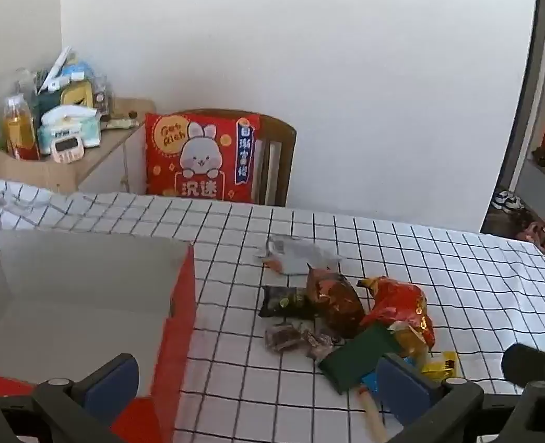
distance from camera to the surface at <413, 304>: 17.7 inches
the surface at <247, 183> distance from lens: 50.0 inches
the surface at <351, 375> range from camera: 15.5 inches
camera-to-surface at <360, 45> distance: 46.0 inches
